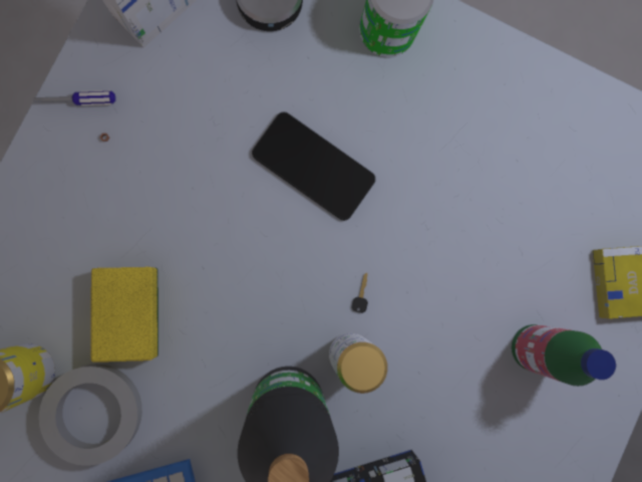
Question: Find the distance between the bottle near x=562, y=354 and the camera. Round it. Tell me briefly.
Answer: Close to 66 centimetres.

Question: Out of the can near x=358, y=363 and the spot at x=626, y=360, which is closer in? Answer in a sentence.
Answer: The can near x=358, y=363 is in front.

Question: The spot at x=482, y=81 further away than the spot at x=568, y=331?
Answer: yes

Question: What's the camera's distance to the spot at x=126, y=10? Round it. Answer in a sentence.
Answer: The camera is 69 centimetres from the spot at x=126, y=10.

Question: Estimate depth: the spot at x=74, y=439. Round it. Tell me briefly.
Answer: Somewhere near 75 centimetres.

Question: In the actual world, the bottle near x=562, y=354 is how far from the can near x=358, y=363? Round it. Answer in a sentence.
Answer: I get 22 centimetres.

Question: Estimate how far from the lens the spot at x=395, y=136 is. Round it. Tell me briefly.
Answer: 80 centimetres, roughly.

